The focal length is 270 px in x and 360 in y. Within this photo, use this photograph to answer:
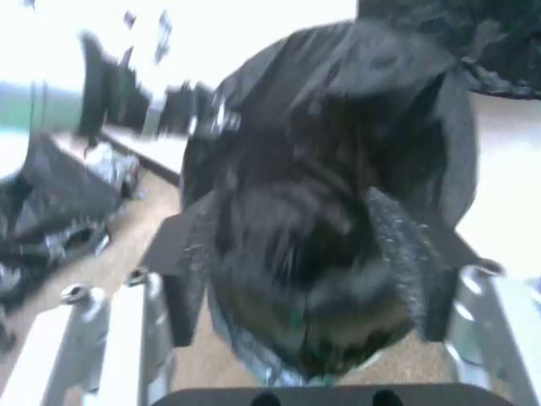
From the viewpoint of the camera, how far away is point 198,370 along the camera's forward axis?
0.590 meters

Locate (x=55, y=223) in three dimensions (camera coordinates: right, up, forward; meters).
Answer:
(-0.670, -0.047, 0.839)

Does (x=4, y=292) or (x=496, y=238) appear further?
(x=4, y=292)

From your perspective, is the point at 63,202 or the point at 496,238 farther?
the point at 63,202

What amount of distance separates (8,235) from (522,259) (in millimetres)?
1213

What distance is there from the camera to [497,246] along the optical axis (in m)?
0.476

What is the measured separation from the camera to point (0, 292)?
2.353 ft

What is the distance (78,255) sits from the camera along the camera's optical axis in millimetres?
857

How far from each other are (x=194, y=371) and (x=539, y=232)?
66.2 centimetres

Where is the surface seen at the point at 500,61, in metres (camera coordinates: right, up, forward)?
(0.316, 0.146, 0.370)

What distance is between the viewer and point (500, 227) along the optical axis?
465mm

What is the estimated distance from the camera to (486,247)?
0.490 meters

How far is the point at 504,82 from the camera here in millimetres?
379

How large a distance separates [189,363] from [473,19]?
68.6 cm

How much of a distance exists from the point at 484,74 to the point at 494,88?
2.2 cm

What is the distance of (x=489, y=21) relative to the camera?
0.359m

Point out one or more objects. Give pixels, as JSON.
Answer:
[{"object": "bagged bin", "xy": [315, 186]}]
